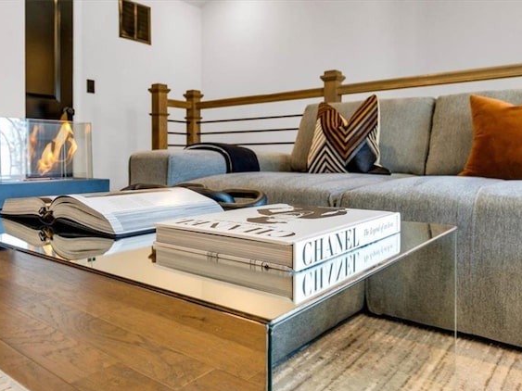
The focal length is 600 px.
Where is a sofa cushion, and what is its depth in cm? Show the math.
Pixel: (297, 184)
Edge pixels: (193, 181), (410, 175)
Apparent size = √((410 − 193)² + (181 − 175)²) = 217 px
Real size ≈ 97.9 cm
Distance from the camera = focal length × real size / apparent size = 600 × 97.9 / 217 = 270.7 cm
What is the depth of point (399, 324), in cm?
219.2
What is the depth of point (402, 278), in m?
2.190
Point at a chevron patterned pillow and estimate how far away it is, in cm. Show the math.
Pixel: (347, 140)
Edge pixels: (307, 170), (378, 117)
Apparent size = √((378 − 307)² + (170 − 117)²) = 89 px
Real size ≈ 49.5 cm
Distance from the camera = focal length × real size / apparent size = 600 × 49.5 / 89 = 333.7 cm
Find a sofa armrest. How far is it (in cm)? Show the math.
Pixel: (173, 166)
Edge pixels: (128, 169), (225, 163)
Apparent size = √((225 − 128)² + (169 − 163)²) = 97 px
Real size ≈ 52.7 cm
Distance from the camera = focal length × real size / apparent size = 600 × 52.7 / 97 = 326.0 cm
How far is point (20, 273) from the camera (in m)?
2.375
